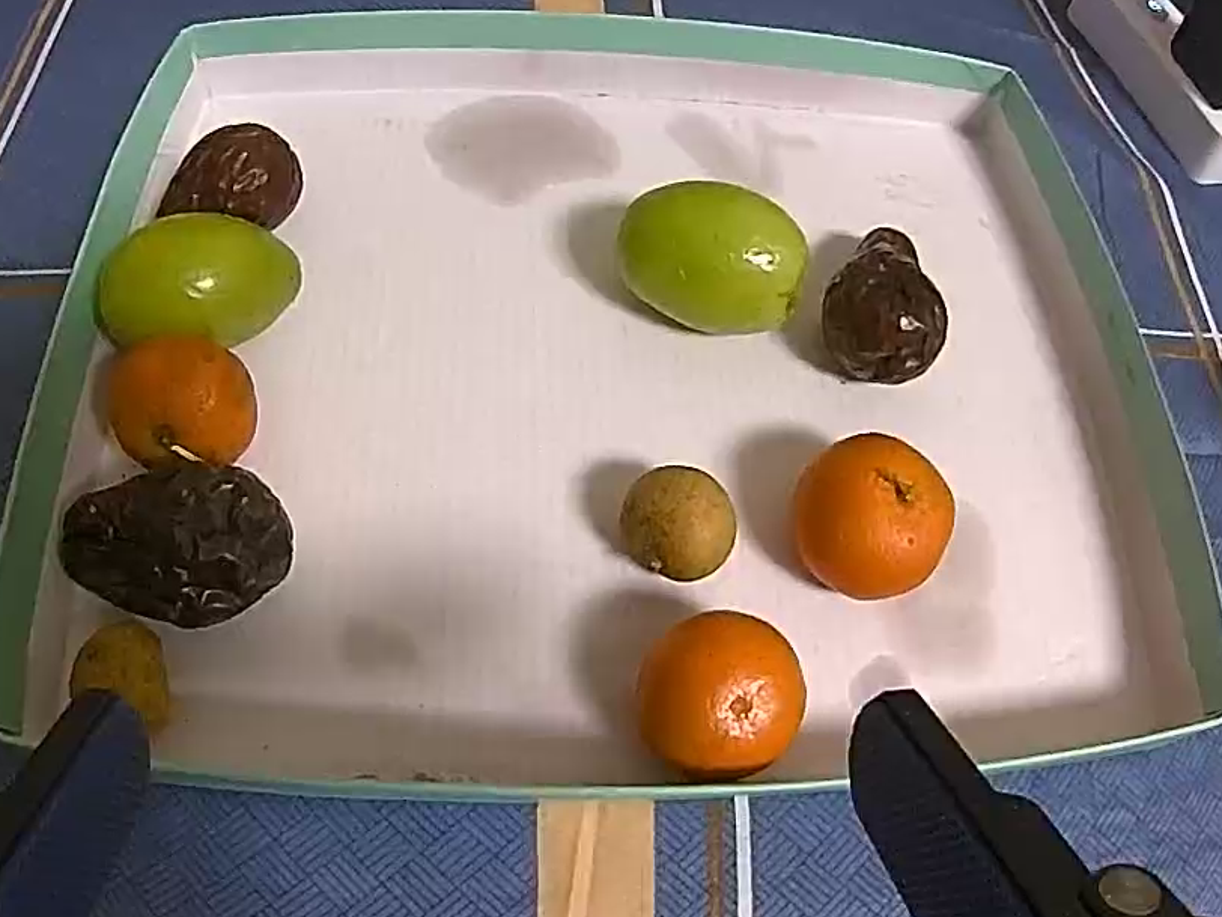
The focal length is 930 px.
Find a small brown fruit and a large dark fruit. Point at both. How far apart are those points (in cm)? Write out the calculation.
Small brown fruit: at (676, 521), depth ≈ 19.8 cm
Large dark fruit: at (178, 541), depth ≈ 18.4 cm
Gap in the image plane ≈ 10.5 cm
Depth gap = 19.8 - 18.4 = 1.4 cm
Distance = sqrt(gap in the image plane^2 + depth gap^2) = sqrt(10.5^2 + 1.4^2) = 10.6 cm
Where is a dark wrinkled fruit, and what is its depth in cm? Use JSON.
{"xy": [235, 173], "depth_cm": 23.9}
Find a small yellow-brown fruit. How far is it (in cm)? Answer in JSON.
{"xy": [125, 667], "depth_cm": 18.3}
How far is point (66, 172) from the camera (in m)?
0.281
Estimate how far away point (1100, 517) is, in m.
0.221
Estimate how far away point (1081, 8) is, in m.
0.337
